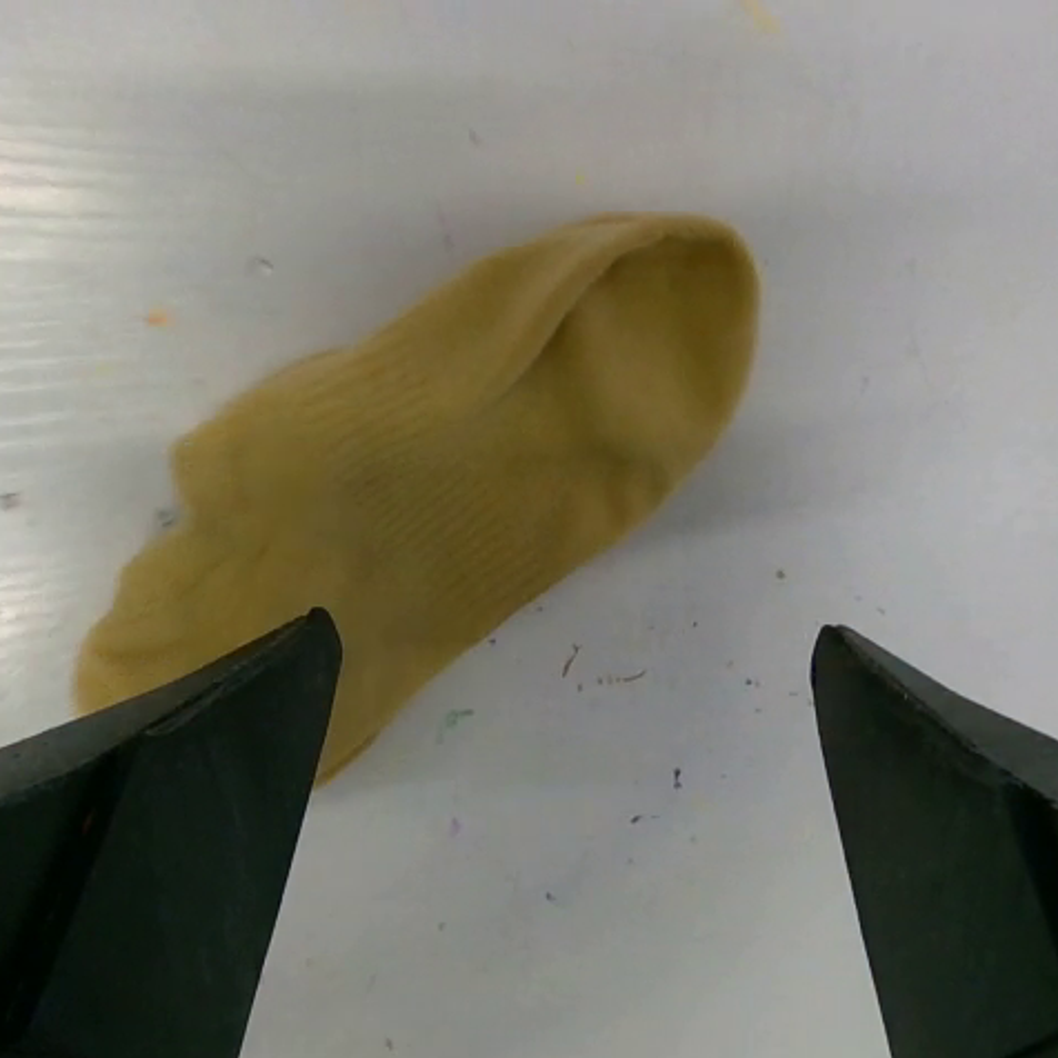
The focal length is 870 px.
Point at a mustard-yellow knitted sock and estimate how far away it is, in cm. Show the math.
Pixel: (416, 476)
Opposite edges: (313, 357), (519, 608)
Size in pixels = √((519 - 313)² + (608 - 357)²) = 325 px
True size ≈ 7.0 cm
Depth = focal length · true size / size in pixels = 870 · 7.0 / 325 = 18.7 cm
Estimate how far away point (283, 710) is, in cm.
12.6
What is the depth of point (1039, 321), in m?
0.25
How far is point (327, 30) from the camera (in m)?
0.16
